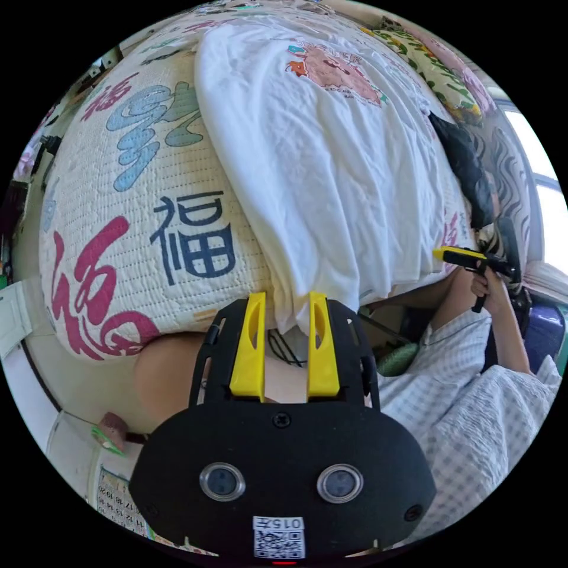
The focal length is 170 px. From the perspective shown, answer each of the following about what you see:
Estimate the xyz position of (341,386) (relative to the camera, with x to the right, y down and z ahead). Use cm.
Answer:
(2.3, 4.1, 6.2)

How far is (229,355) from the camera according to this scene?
0.07 metres

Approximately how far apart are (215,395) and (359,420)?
0.06 metres

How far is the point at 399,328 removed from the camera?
1152 mm

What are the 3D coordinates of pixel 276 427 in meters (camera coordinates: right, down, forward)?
(-0.003, 0.045, 0.044)

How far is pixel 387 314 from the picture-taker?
3.608 ft

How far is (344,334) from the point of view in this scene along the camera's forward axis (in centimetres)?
8.5

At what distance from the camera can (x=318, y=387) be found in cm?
6.2

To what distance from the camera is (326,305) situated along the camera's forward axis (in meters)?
0.10

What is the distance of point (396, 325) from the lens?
1.14m

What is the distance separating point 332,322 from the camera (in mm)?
92

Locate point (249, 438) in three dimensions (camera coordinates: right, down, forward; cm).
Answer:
(-1.2, 4.7, 4.0)

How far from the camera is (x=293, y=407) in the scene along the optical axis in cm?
5.0
